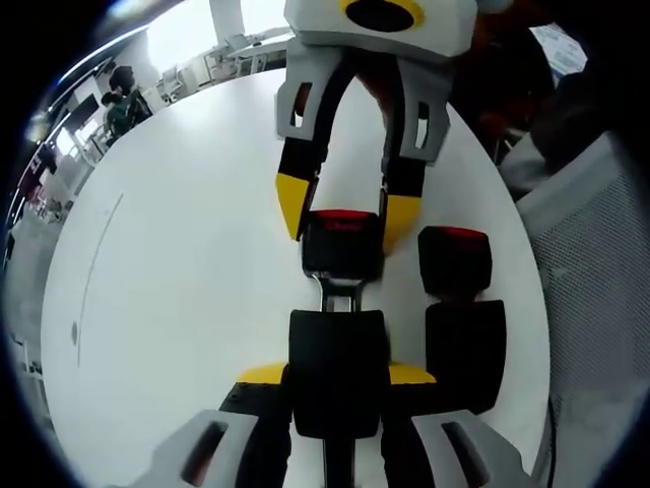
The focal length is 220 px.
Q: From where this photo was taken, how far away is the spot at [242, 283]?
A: 15.0 cm
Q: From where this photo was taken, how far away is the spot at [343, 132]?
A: 21.9 cm
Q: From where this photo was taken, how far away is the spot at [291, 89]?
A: 9.0 cm
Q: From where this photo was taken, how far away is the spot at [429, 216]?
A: 17.0 cm
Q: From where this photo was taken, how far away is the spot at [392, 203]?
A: 12.0 cm
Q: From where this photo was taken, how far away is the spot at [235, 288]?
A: 14.8 cm
